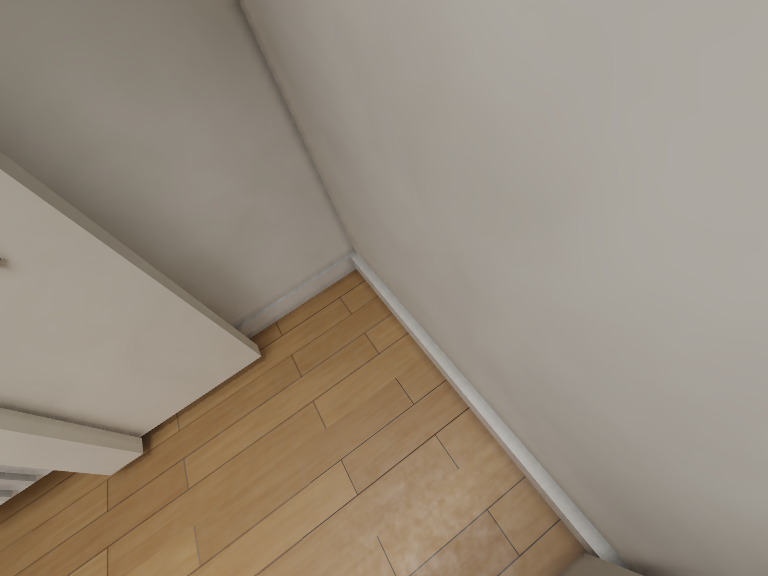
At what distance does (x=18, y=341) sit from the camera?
33.68 inches

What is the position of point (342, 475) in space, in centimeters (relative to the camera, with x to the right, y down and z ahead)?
(-14.8, 67.0, 111.7)

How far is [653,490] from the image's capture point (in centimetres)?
45.6

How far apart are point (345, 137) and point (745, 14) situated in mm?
666

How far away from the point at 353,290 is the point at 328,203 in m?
0.454

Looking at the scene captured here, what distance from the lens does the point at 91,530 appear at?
1215mm

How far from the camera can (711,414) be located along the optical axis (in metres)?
0.290

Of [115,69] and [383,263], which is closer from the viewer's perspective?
[115,69]

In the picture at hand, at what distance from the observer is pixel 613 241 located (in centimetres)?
27.3

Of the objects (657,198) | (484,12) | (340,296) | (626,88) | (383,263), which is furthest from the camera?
(340,296)

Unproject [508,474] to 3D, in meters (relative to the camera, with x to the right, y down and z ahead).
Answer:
(0.400, 0.599, 1.005)

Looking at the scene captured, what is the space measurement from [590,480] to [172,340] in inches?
50.76

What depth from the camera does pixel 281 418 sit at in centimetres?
129.1

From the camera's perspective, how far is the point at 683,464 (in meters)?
0.365

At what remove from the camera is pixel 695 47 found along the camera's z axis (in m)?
0.163

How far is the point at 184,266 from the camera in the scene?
1183 mm

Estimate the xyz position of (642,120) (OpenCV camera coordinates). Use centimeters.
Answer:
(16.7, -10.8, 20.2)

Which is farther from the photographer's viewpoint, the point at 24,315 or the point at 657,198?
the point at 24,315

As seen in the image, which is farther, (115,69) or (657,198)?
(115,69)

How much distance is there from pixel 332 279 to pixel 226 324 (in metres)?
0.548

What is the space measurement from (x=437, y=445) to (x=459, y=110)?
1.070m

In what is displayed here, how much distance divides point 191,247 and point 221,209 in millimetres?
185

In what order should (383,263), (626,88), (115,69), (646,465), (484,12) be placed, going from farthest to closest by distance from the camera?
(383,263) > (115,69) > (646,465) > (484,12) > (626,88)
